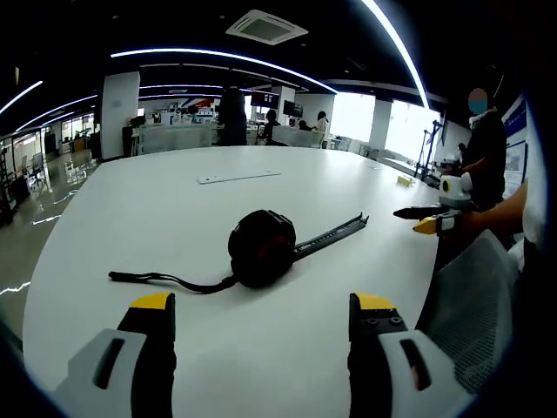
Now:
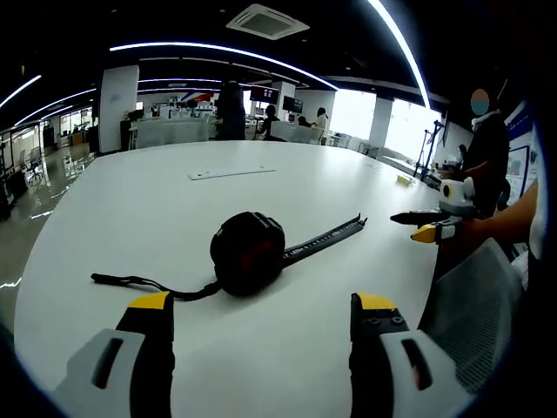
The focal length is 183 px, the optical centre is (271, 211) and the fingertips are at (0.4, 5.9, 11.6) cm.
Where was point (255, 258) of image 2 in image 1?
[270, 252]
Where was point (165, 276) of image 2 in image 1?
[184, 272]
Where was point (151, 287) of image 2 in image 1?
[171, 282]
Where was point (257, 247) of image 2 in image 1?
[271, 241]
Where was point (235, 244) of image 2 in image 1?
[251, 239]
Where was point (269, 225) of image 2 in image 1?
[282, 221]
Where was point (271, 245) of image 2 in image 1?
[284, 239]
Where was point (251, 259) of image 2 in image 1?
[267, 253]
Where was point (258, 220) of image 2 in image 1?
[273, 217]
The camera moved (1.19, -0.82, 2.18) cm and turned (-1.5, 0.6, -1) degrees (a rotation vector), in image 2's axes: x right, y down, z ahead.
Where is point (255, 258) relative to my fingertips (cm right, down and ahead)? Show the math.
Match in image 1: (270, 252)
Lens distortion: too large to triangulate
Estimated depth ≈ 18.9 cm
Right of the camera ≈ -1.7 cm
Down from the camera ≈ 5.0 cm
Offset = (right, down, depth) − fingertips = (-1.7, 5.0, 18.9) − (0.4, 5.9, 11.6) = (-2.1, -0.9, 7.3) cm
Is that point where the fingertips would close? no
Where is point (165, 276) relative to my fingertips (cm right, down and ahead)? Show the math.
Match in image 1: (184, 272)
Lens distortion: too large to triangulate
Estimated depth ≈ 19.5 cm
Right of the camera ≈ -13.5 cm
Down from the camera ≈ 8.3 cm
Offset = (right, down, depth) − fingertips = (-13.5, 8.3, 19.5) − (0.4, 5.9, 11.6) = (-13.9, 2.4, 7.9) cm
Is that point where the fingertips would close? no
